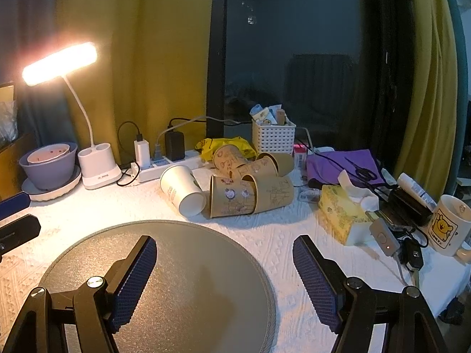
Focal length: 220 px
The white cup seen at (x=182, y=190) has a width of 5.8 cm.
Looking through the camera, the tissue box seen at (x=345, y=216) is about 30.0 cm away.
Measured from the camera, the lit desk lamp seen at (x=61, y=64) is 26.4 cm away.
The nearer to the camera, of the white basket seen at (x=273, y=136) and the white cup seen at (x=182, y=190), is the white cup.
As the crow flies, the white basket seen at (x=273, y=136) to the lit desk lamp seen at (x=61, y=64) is 48.0 cm.
